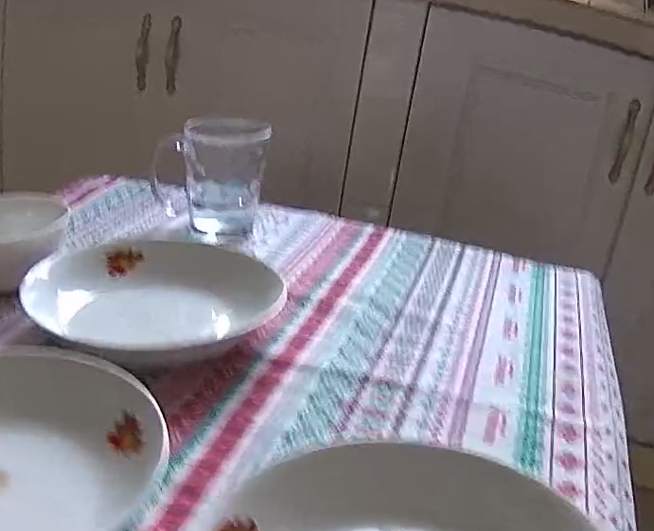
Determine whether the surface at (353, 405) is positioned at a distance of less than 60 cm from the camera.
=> Yep.
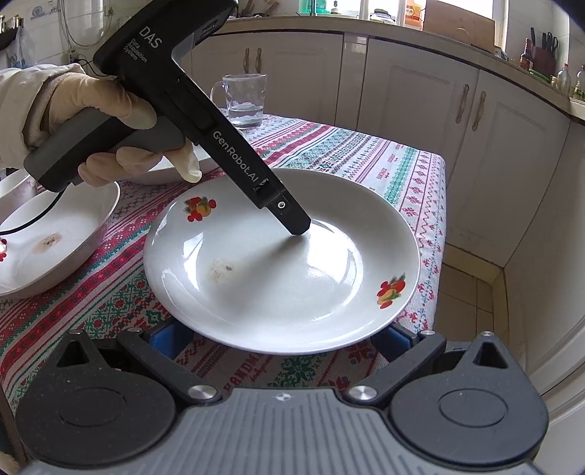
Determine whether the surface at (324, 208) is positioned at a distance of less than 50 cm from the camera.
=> Yep.
